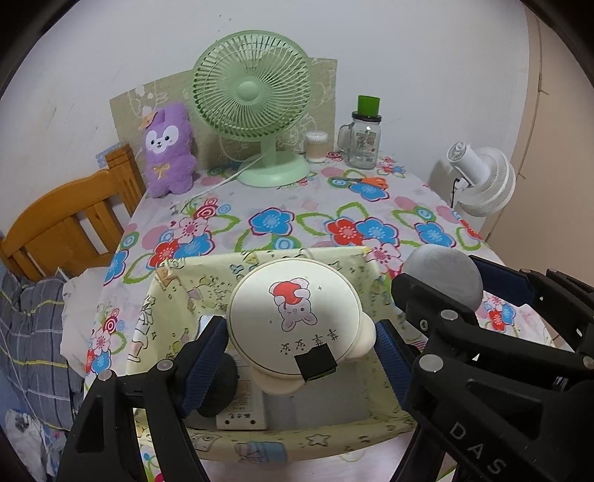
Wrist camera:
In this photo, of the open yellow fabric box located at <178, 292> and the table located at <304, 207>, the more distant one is the table.
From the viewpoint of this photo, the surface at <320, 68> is 17 inches away.
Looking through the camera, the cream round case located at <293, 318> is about 5 inches away.
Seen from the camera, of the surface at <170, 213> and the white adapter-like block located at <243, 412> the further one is the surface at <170, 213>.
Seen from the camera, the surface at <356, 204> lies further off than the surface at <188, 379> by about 14 inches.
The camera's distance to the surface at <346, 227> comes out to 15 inches.
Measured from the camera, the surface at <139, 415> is 3 inches away.
